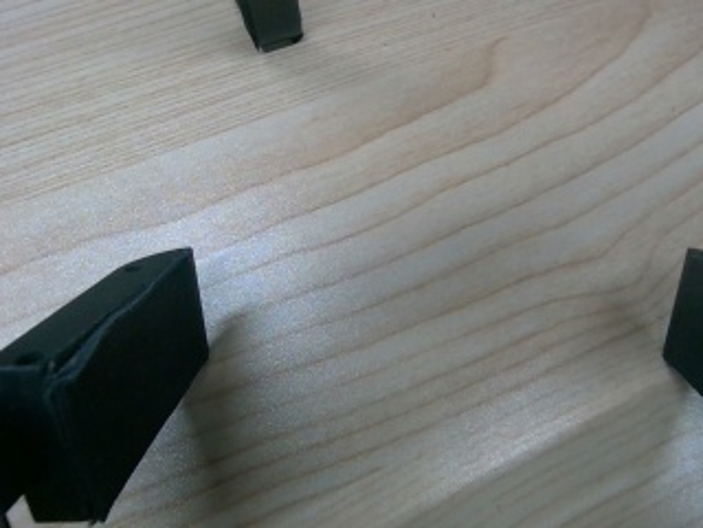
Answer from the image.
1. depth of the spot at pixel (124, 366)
5.4 cm.
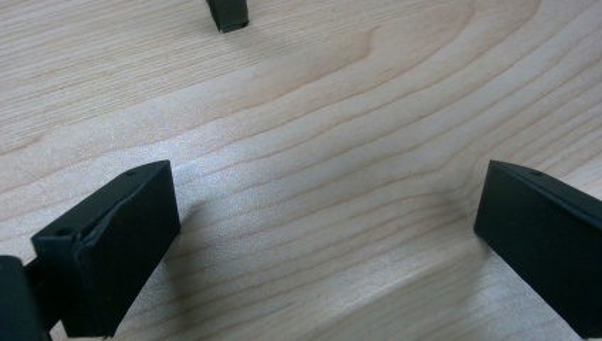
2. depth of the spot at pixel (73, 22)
9.8 cm.
